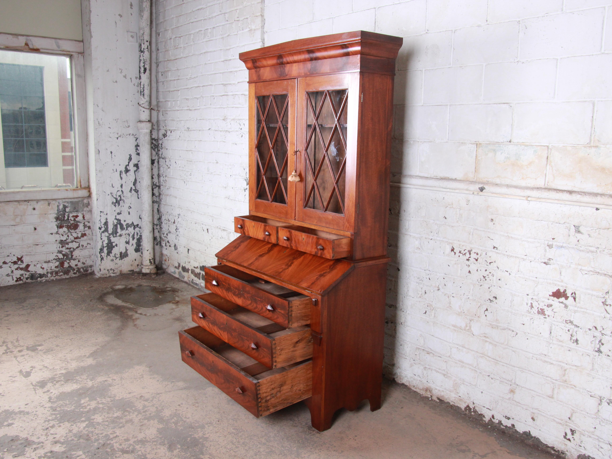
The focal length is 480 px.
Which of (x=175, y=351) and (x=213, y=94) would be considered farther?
(x=213, y=94)

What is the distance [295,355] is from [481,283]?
91cm

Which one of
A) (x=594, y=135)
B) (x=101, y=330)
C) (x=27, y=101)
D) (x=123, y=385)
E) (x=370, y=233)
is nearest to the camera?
(x=594, y=135)

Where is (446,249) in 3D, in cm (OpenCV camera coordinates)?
(68, 10, 232)

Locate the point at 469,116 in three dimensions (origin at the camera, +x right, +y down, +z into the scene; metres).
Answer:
(0.74, -0.51, 2.15)

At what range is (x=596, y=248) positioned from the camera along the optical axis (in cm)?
181

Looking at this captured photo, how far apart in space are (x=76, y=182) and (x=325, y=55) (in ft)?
10.9

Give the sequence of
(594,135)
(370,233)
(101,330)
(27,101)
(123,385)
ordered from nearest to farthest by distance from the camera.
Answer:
(594,135)
(370,233)
(123,385)
(101,330)
(27,101)

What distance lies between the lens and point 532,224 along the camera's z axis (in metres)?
1.99

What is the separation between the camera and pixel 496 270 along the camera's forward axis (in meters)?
2.13

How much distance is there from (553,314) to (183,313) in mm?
2625

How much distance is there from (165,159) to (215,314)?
2544mm

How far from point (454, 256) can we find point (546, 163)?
602mm

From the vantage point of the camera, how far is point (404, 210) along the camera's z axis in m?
2.48

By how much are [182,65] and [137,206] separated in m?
1.40

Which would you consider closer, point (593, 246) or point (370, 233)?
point (593, 246)

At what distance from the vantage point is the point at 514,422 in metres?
2.12

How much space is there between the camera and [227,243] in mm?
3845

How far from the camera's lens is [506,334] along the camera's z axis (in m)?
2.12

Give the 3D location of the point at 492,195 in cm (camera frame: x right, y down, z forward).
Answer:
(83, -15, 211)

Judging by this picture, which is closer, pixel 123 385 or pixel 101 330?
pixel 123 385

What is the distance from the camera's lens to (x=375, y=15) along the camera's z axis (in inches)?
98.8

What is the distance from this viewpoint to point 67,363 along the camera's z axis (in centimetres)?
286
